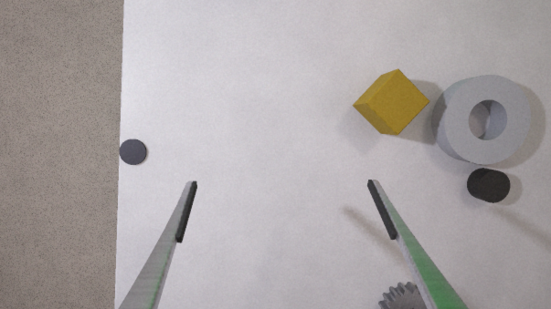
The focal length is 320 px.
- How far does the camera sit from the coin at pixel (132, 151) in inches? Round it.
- approximately 10 in
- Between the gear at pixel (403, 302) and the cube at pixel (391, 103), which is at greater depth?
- the gear
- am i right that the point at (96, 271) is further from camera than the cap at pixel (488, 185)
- yes
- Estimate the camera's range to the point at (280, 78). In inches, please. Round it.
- approximately 10 in
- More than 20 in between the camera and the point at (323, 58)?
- no
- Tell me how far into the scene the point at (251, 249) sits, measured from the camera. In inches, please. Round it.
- approximately 11 in
